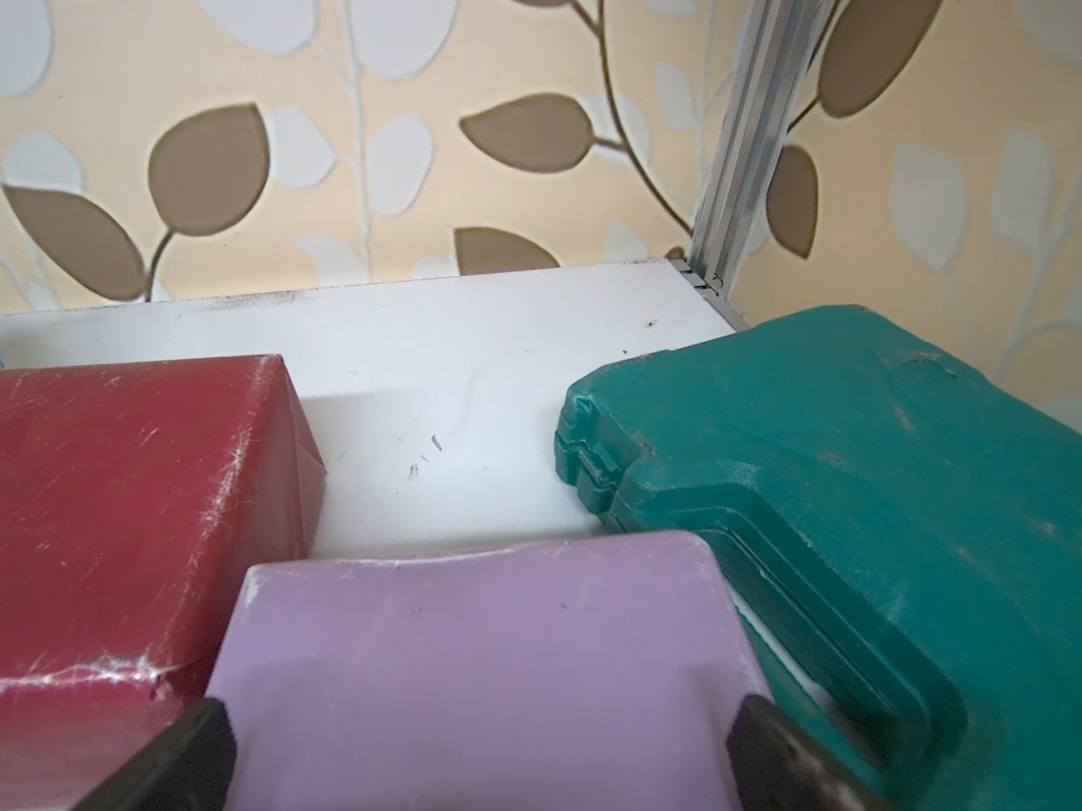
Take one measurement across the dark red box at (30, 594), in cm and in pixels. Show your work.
Real span ~ 15.7 cm
Edge pixels: (17, 371), (43, 807)
Span in pixels = sqrt((43 - 17)**2 + (807 - 371)**2) = 437 px
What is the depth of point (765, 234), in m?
0.382
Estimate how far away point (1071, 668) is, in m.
0.142
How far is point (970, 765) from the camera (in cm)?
12.5
